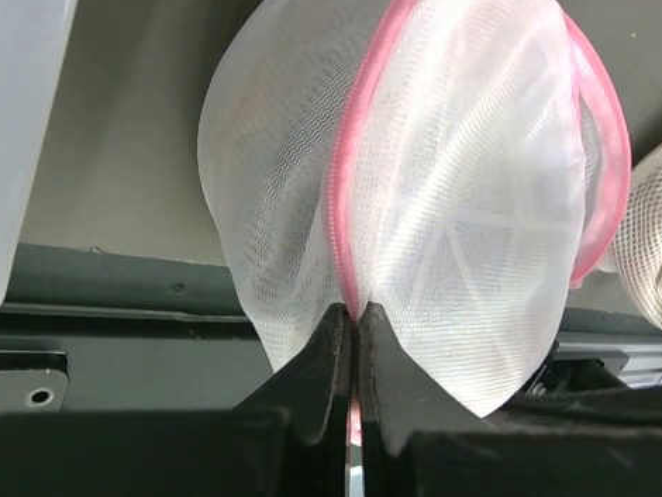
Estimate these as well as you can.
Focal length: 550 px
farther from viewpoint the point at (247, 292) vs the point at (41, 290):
the point at (41, 290)
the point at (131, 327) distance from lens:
25.3 cm
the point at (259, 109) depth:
17.4 cm
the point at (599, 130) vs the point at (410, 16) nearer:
the point at (410, 16)
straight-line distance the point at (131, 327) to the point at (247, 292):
10.5 cm
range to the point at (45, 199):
19.9 cm
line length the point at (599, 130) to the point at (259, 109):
14.1 cm
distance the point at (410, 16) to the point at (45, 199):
14.1 cm
